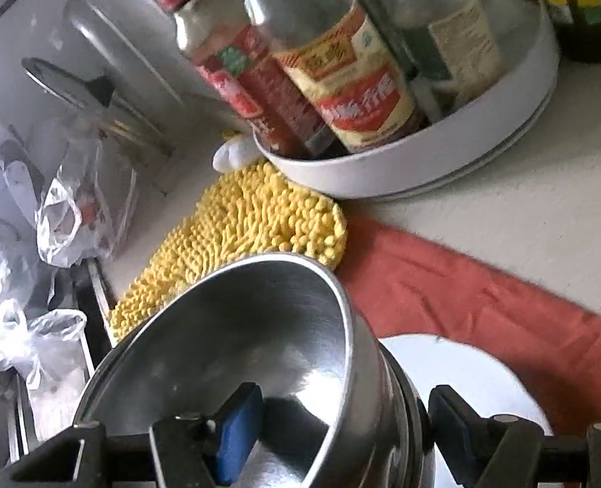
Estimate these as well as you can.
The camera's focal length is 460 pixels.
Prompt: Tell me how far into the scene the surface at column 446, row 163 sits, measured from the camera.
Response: About 31.4 cm

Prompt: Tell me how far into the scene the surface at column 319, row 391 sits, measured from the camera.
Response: About 14.7 cm

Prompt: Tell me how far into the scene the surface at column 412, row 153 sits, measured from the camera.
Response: About 30.8 cm

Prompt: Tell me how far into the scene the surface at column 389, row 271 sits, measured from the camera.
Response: About 31.4 cm

